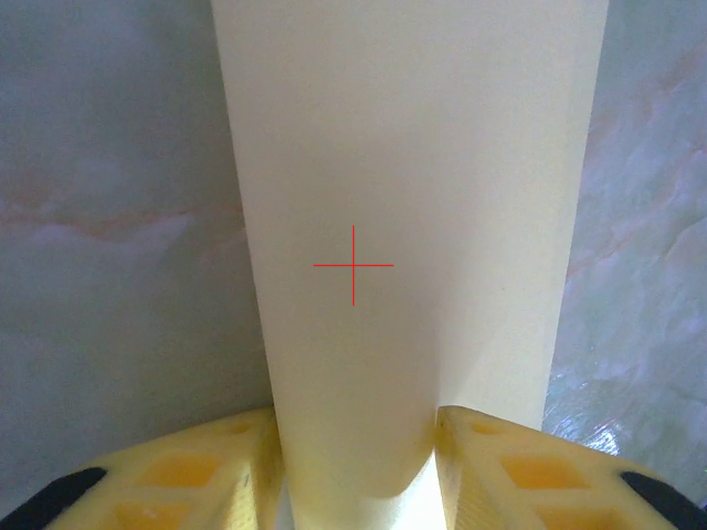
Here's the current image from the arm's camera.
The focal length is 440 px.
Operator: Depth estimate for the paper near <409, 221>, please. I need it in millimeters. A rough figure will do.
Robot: Around 87mm.
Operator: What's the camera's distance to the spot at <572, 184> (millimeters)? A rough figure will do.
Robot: Around 114mm.
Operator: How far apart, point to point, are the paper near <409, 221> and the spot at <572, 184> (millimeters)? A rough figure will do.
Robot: Around 55mm.
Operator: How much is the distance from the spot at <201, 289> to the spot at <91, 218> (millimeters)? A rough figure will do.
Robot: Around 21mm.
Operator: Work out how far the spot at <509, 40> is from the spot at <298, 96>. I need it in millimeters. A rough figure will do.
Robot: Around 47mm.
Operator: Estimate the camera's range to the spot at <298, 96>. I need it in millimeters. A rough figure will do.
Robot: Around 70mm.
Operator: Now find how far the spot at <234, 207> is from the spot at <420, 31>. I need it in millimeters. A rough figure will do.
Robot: Around 45mm.
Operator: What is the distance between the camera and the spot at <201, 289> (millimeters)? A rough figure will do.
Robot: Around 76mm.
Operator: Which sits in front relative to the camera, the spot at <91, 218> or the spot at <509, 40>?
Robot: The spot at <91, 218>.
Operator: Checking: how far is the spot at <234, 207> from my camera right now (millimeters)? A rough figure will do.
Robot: Around 74mm.
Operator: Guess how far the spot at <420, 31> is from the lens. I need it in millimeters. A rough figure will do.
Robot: Around 76mm.
